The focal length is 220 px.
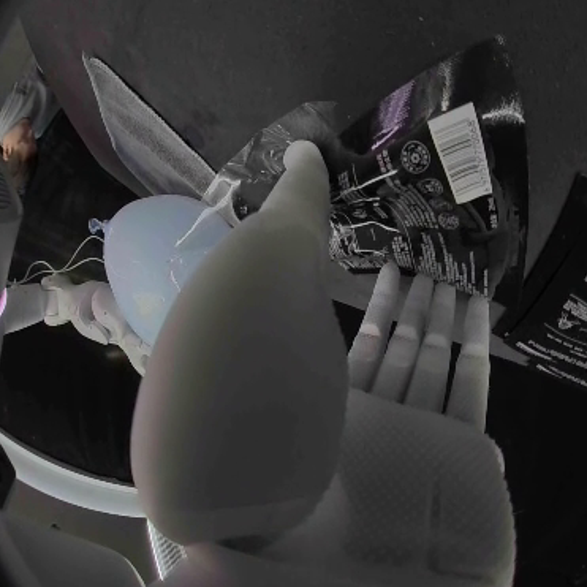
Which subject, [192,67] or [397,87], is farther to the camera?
[192,67]

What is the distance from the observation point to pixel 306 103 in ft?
0.27

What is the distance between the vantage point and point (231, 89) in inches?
3.62

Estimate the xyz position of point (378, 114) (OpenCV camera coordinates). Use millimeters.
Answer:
(32, -57, 68)

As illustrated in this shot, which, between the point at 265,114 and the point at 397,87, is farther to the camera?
the point at 265,114

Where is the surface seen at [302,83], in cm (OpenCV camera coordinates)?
(0.2, -7.1, 7.4)

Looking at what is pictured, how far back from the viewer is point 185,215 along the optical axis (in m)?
0.22

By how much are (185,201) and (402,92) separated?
0.25m

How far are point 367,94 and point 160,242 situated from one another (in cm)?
22.1

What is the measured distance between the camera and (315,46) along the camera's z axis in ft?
0.19

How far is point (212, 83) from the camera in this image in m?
0.09

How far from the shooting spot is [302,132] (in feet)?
0.32

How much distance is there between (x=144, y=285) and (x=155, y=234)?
4.5 centimetres

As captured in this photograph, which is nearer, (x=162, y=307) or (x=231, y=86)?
(x=231, y=86)

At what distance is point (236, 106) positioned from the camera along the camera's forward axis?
101 mm

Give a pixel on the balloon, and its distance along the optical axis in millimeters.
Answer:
[151, 255], 201 millimeters

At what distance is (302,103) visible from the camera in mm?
83

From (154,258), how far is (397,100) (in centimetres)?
23.6
